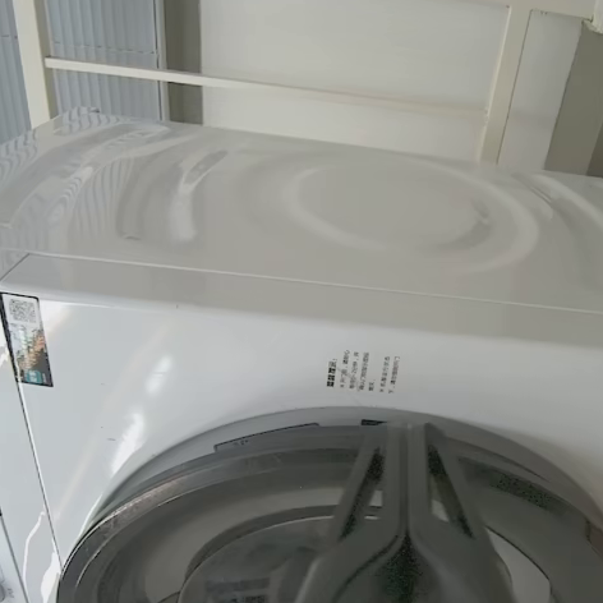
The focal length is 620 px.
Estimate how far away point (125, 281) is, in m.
0.407
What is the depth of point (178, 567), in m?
0.508
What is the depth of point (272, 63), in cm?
121.7
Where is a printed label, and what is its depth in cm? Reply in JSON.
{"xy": [21, 307], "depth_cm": 38.8}
